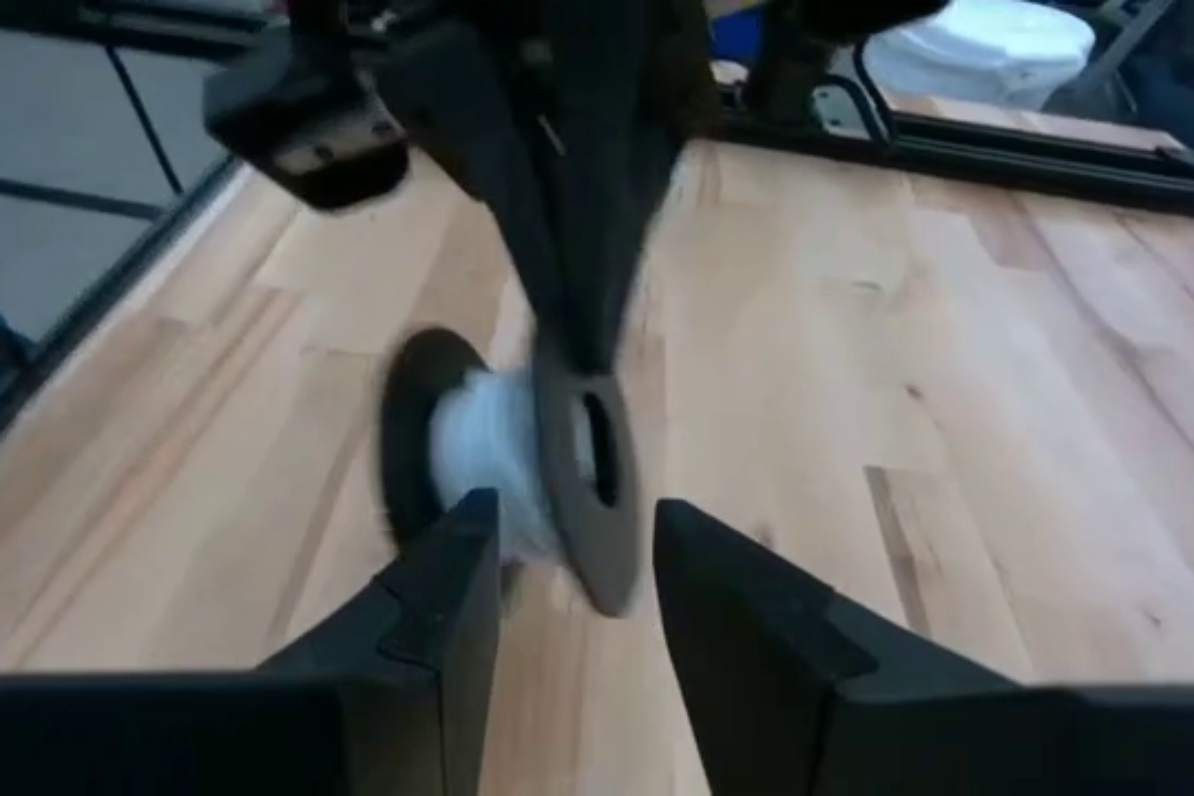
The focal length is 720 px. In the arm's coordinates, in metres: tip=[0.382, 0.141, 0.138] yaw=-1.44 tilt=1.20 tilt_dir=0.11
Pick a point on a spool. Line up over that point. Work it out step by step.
Spool: pixel (507, 467)
Going straight down, the gripper lands: below the image
Error right in the image ≈ -0.011 m
Error up in the image ≈ 0.026 m
Image right, in the arm's axes = (cos(yaw), sin(yaw)) = (cos(-1.44), sin(-1.44)) = (0.130, -0.991)
Image up, in the arm's axes = (-sin(yaw), cos(yaw)) = (0.991, 0.130)
Move = error right × image right + error up × image up = -0.011 × (0.130, -0.991) + 0.026 × (0.991, 0.130) = (0.024, 0.014) m
Target = tip + move = (0.382, 0.141) + (0.024, 0.014) = (0.406, 0.155) m
Distance to move = √(0.024² + 0.014²) = 0.028 m
Lined up before the move (within 0.02 m)? 0.028 ≥ 0.02, so no
